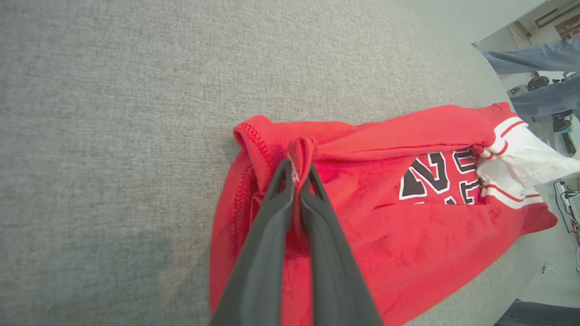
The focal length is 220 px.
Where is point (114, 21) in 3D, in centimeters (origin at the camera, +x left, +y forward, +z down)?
(8.8, 10.8, -6.8)

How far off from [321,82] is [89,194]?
0.492 feet

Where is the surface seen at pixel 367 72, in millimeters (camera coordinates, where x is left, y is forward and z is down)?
(-72, 201, -77)

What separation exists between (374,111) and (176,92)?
15.1cm

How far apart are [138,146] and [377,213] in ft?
0.485

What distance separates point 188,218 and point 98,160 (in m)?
0.044

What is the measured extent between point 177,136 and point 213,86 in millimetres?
36

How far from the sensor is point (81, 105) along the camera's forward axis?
0.092m

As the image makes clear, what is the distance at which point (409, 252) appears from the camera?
153 millimetres

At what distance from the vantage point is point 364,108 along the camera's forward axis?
183mm

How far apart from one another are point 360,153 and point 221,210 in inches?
3.68

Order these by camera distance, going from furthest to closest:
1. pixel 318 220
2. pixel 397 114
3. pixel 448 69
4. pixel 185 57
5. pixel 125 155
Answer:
pixel 448 69 → pixel 397 114 → pixel 185 57 → pixel 125 155 → pixel 318 220

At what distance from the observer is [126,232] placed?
8.9 centimetres

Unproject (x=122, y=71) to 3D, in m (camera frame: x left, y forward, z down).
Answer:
(0.080, 0.104, -0.041)

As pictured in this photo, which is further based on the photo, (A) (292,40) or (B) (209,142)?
(A) (292,40)

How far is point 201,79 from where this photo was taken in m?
0.121

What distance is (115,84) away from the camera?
10.1cm

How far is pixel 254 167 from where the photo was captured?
0.109 metres

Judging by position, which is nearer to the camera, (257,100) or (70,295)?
(70,295)

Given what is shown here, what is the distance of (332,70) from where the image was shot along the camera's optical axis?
0.579 feet

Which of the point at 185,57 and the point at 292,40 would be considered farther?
the point at 292,40

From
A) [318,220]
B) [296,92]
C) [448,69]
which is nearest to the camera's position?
[318,220]

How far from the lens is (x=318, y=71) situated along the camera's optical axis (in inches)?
6.63
